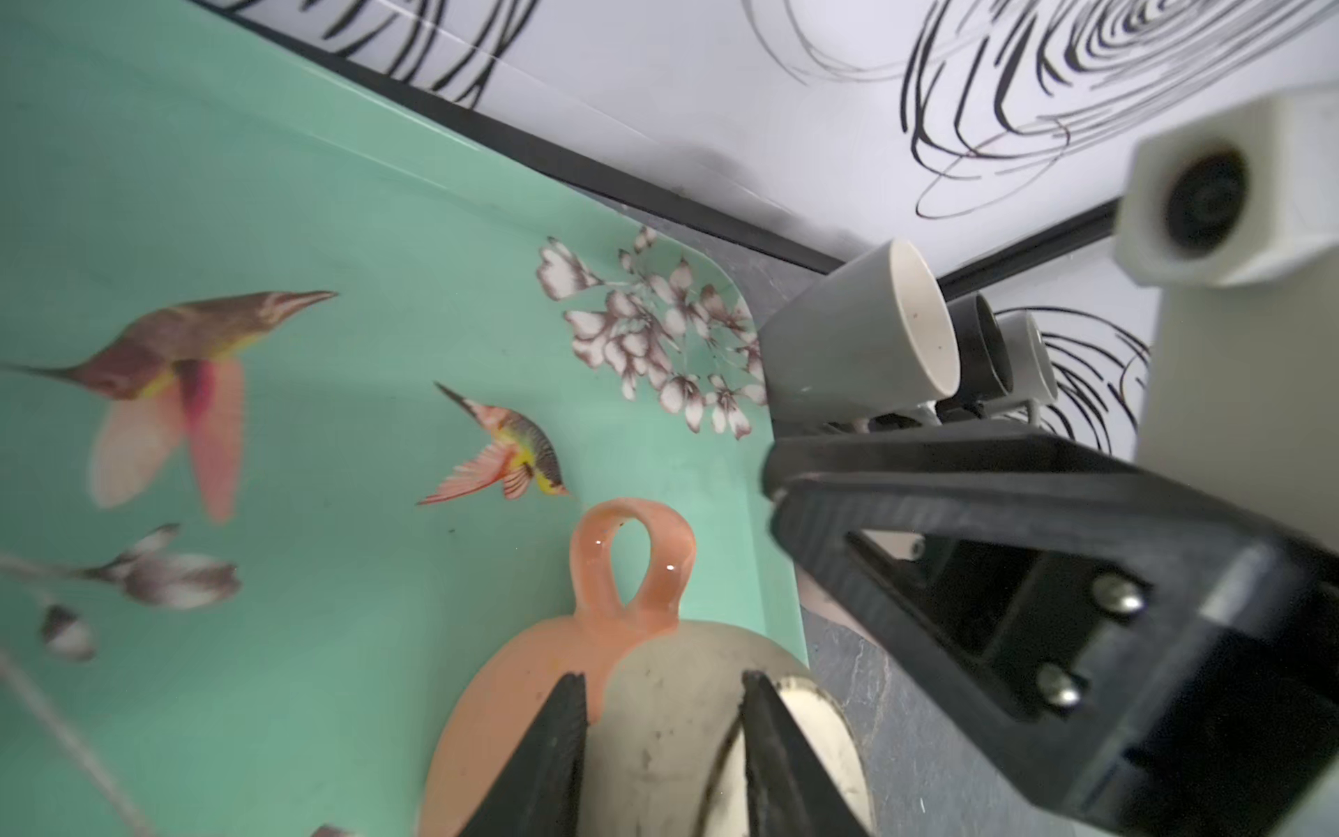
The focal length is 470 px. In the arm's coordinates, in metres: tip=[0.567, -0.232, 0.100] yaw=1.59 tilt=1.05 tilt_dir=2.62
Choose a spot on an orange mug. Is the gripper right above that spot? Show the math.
Orange mug: pixel (476, 742)
Going straight down, the gripper lands at: (665, 688)
Offset right in the image ≈ -0.011 m
Offset up in the image ≈ -0.017 m
Image right, in the arm's axes = (cos(yaw), sin(yaw)) = (cos(1.59), sin(1.59)) = (-0.019, 1.000)
Image up, in the arm's axes = (-sin(yaw), cos(yaw)) = (-1.000, -0.019)
Move = offset right * image right + offset up * image up = -0.011 * (-0.019, 1.000) + (-0.017) * (-1.000, -0.019) = (0.017, -0.011) m
Goal = tip + move = (0.567, -0.232) + (0.017, -0.011) = (0.584, -0.243) m
Length of the move = sqrt(0.017^2 + (-0.011)^2) = 0.02025 m
Lined up (within 0.02 m)? 0.02025 >= 0.02, so no
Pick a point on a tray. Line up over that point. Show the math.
Tray: pixel (206, 172)
Going straight down, the gripper lands at: (665, 688)
Offset right in the image ≈ -0.102 m
Offset up in the image ≈ 0.124 m
Image right, in the arm's axes = (cos(yaw), sin(yaw)) = (cos(1.59), sin(1.59)) = (-0.019, 1.000)
Image up, in the arm's axes = (-sin(yaw), cos(yaw)) = (-1.000, -0.019)
Move = offset right * image right + offset up * image up = -0.102 * (-0.019, 1.000) + 0.124 * (-1.000, -0.019) = (-0.122, -0.104) m
Goal = tip + move = (0.567, -0.232) + (-0.122, -0.104) = (0.445, -0.336) m
Length of the move = sqrt((-0.122)^2 + (-0.104)^2) = 0.160 m
Lined up to begin with (within 0.02 m)? 0.160 >= 0.02, so no
